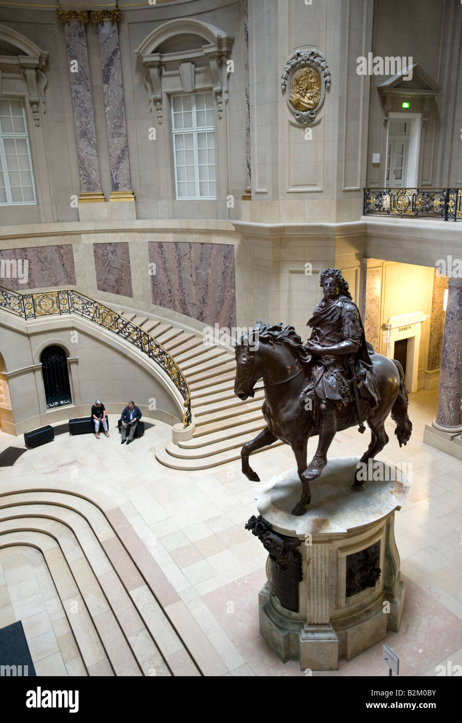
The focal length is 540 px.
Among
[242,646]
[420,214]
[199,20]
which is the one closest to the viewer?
[242,646]

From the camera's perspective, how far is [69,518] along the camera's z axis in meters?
9.58

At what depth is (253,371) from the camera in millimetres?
5418

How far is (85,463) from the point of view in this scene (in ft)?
37.9

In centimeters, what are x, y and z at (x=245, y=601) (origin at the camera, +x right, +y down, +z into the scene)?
(19, 323, 727)

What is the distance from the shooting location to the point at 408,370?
14.5 m

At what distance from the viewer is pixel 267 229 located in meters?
12.2

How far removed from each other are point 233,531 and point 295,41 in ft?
32.6

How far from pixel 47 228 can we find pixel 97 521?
9.55m

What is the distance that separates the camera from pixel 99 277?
1631 cm

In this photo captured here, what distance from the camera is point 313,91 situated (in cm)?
1153

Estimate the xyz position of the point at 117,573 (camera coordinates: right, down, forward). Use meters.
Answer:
(-1.71, 3.18, 8.10)

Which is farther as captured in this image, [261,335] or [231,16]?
[231,16]

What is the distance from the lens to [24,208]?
15.5m

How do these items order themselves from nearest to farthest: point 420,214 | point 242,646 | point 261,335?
point 261,335 < point 242,646 < point 420,214

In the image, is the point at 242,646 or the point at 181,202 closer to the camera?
the point at 242,646

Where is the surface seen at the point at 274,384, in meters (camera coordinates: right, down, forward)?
(0.46, 0.24, 5.70)

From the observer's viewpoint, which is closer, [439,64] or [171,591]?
[171,591]

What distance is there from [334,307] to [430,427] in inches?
269

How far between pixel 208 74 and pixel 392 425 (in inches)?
400

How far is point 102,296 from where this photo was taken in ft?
53.8

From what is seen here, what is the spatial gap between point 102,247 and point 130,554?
33.6ft
